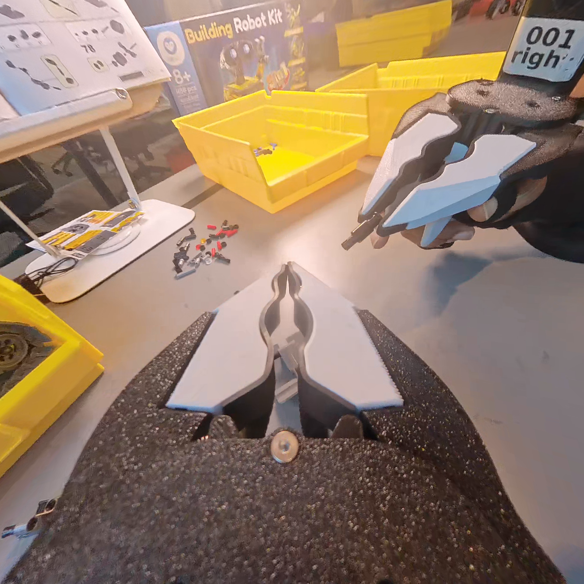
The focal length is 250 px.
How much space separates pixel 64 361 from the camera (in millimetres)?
180

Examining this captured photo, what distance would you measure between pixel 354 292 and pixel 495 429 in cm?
14.2

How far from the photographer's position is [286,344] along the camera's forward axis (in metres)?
0.207

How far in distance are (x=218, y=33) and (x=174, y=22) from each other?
0.077 metres

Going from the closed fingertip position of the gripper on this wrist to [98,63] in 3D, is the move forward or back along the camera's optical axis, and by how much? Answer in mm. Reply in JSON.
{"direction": "forward", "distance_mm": 130}

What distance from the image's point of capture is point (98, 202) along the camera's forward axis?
2412mm

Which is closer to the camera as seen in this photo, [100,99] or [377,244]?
[377,244]

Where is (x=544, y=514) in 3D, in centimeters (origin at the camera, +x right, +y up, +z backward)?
(13.0, -11.5, -12.6)

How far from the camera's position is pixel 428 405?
0.065m

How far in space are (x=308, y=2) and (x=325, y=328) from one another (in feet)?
2.865

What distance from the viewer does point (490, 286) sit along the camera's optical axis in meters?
0.226

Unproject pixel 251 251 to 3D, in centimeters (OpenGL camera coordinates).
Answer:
(-5.3, 5.3, -32.0)

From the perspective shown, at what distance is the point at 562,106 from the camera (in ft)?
0.471

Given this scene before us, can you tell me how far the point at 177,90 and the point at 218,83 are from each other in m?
0.084

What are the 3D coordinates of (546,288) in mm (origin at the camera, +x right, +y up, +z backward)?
(223, 3, -215)

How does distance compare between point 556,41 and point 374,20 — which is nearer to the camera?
point 556,41

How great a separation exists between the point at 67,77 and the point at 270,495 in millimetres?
419

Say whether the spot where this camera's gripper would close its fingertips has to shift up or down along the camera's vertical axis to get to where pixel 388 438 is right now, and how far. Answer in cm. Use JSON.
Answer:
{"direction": "down", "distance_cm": 4.9}

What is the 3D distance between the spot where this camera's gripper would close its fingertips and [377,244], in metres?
0.073

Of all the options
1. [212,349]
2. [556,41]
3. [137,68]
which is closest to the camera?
[212,349]

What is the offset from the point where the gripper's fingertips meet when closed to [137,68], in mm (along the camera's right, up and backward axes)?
(-195, 268, -158)

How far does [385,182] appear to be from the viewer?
0.128 m

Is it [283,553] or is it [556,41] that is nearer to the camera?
[283,553]

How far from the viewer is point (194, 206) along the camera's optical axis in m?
0.435

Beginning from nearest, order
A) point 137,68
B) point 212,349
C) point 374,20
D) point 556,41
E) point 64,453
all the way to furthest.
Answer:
point 212,349 → point 556,41 → point 64,453 → point 137,68 → point 374,20

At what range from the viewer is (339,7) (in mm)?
748

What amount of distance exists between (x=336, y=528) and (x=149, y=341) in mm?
252
